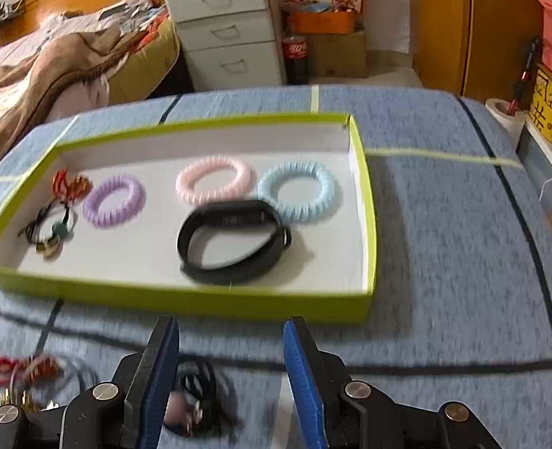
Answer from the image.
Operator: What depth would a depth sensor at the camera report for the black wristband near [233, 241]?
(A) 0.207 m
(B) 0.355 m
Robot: (A) 0.207 m
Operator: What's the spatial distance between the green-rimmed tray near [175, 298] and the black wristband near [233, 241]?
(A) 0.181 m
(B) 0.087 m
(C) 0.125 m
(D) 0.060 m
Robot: (D) 0.060 m
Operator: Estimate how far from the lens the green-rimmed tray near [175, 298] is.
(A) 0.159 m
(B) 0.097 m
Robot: (A) 0.159 m
